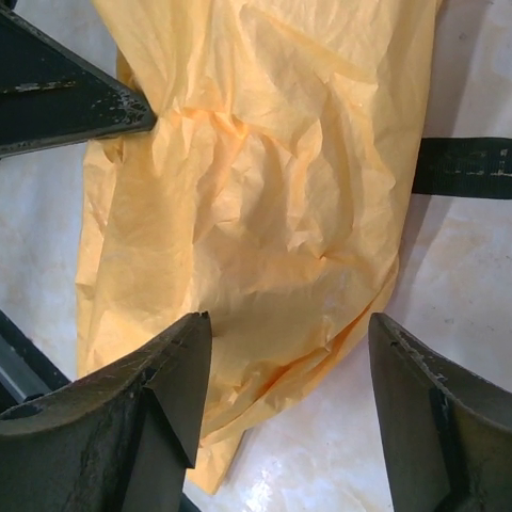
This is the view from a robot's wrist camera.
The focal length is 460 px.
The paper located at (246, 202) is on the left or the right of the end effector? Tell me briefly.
The paper? left.
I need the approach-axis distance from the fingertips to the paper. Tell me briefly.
About 0.034 meters.
